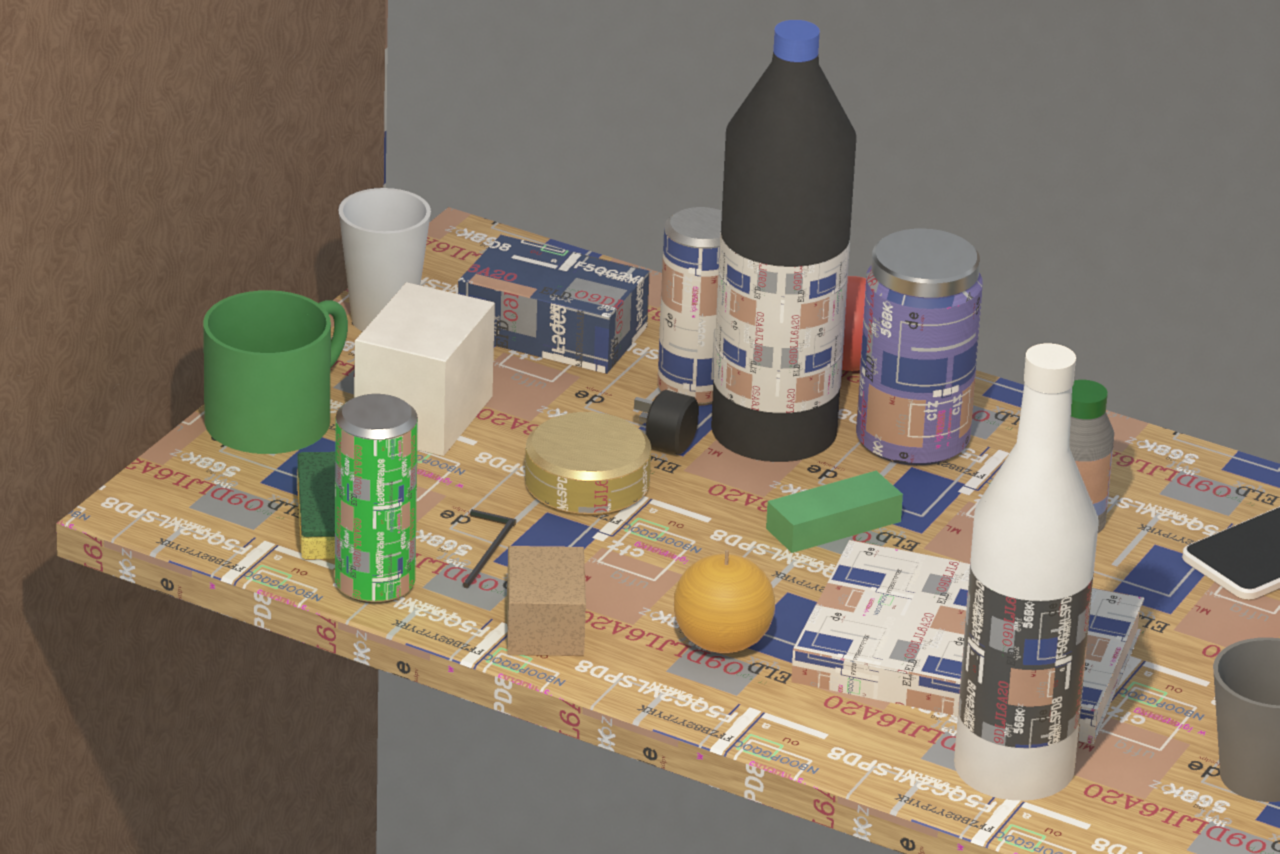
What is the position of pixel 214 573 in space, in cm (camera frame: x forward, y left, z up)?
(344.3, 28.1, -9.7)

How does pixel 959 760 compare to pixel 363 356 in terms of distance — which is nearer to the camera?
pixel 959 760

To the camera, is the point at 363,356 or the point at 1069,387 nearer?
the point at 1069,387

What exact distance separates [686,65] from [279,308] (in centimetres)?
219.0

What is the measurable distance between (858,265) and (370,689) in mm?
1378

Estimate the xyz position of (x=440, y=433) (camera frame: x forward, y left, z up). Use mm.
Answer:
(3567, 136, -4)

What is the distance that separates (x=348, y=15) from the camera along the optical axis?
12.413 ft

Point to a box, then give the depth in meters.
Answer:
[560,302], 3.665 meters

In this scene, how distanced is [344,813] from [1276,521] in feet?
3.122

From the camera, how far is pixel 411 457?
337.0 cm

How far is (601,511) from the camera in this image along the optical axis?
3.513 meters

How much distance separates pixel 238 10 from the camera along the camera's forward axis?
363.8cm

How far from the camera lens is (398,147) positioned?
5.569 meters

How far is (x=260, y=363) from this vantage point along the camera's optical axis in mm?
3532

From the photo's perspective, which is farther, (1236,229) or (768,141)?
(1236,229)

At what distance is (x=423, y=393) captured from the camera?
3555 mm

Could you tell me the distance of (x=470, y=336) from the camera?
3572 millimetres

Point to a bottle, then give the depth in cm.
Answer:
[783,259], 350.0 cm

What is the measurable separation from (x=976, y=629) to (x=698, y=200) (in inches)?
91.16
